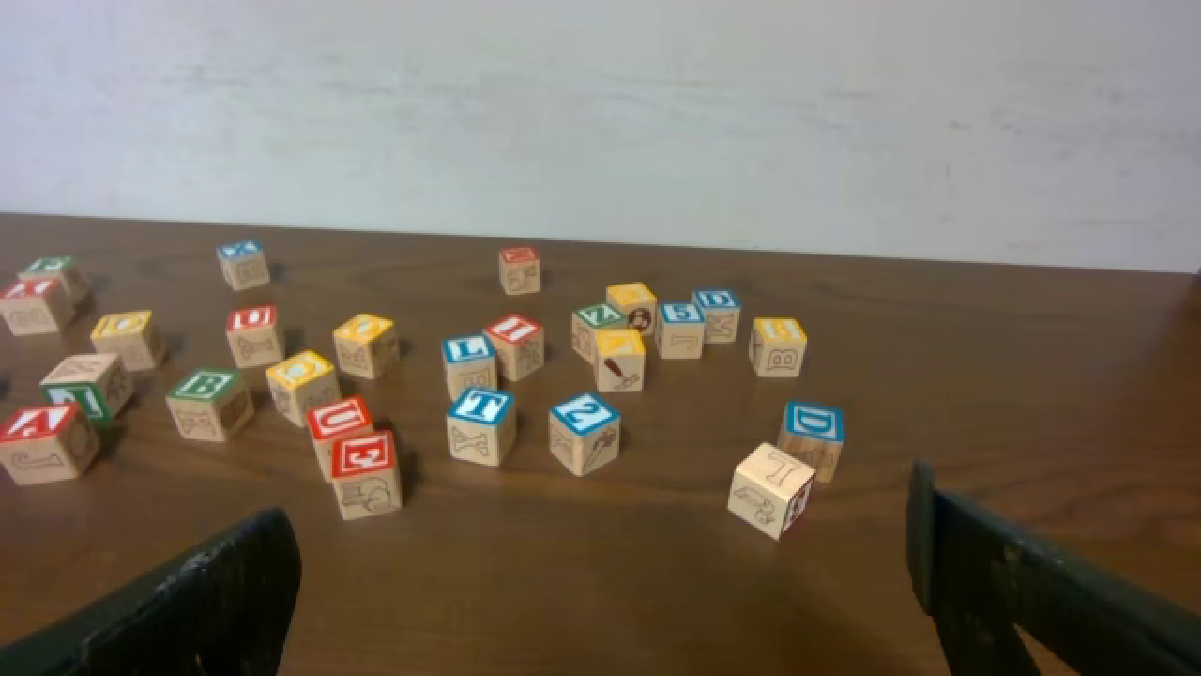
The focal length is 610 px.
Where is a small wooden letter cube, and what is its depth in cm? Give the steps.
Location: (47, 434)
Edges: (43, 407), (53, 481)
Size in pixels = √((53 - 43)² + (481 - 407)²) = 75 px
Actual size ≈ 4.0 cm
Distance = focal length · actual size / size in pixels = 610 · 4.0 / 75 = 32.5 cm
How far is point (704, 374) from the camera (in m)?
0.426
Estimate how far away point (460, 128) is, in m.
0.571
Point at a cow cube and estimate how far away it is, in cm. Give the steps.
Location: (303, 378)
Edges: (274, 402), (335, 374)
Size in pixels = √((335 - 274)² + (402 - 374)²) = 67 px
Actual size ≈ 4.1 cm
Distance = focal length · actual size / size in pixels = 610 · 4.1 / 67 = 37.3 cm
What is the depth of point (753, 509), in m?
0.306
